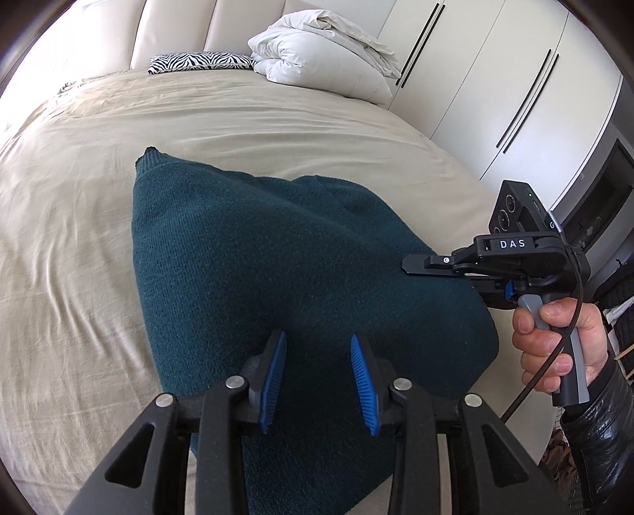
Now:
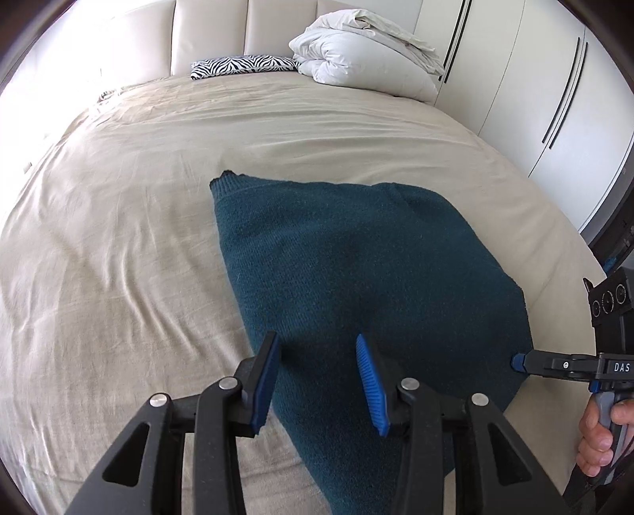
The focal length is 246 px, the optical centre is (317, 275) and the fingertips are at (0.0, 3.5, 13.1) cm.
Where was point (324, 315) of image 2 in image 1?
[218, 309]
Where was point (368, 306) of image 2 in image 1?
[267, 303]
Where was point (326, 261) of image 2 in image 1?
[228, 244]
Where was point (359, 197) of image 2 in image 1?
[278, 189]
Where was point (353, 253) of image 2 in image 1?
[262, 235]
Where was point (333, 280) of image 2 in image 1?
[233, 268]
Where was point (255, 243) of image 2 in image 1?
[160, 223]
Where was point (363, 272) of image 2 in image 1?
[270, 259]
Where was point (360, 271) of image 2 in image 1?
[266, 258]
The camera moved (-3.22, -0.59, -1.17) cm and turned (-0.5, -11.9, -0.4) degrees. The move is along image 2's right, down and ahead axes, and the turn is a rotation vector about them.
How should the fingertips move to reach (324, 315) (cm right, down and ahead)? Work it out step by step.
Same point in image 1: (218, 309)
Lens distortion: too large to triangulate
Depth by eye ≈ 13.6 cm
Right of the camera = (x - centre x) × depth / focal length = (324 - 317) × 13.6 / 246 = 0.4 cm
Down from the camera = (y - centre y) × depth / focal length = (315 - 275) × 13.6 / 246 = 2.2 cm
From the fingertips = (right, down, depth) - fingertips = (0.4, 2.2, 13.6) - (0.0, 3.5, 13.1) = (0.4, -1.3, 0.5) cm
Is that point where the fingertips would close? maybe
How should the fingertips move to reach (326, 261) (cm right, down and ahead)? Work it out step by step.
Same point in image 1: (228, 244)
Lens distortion: too large to triangulate
Depth by eye ≈ 15.9 cm
Right of the camera = (x - centre x) × depth / focal length = (326 - 317) × 15.9 / 246 = 0.6 cm
Down from the camera = (y - centre y) × depth / focal length = (261 - 275) × 15.9 / 246 = -0.9 cm
From the fingertips = (right, down, depth) - fingertips = (0.6, -0.9, 15.9) - (0.0, 3.5, 13.1) = (0.6, -4.4, 2.8) cm
Is that point where the fingertips would close? no
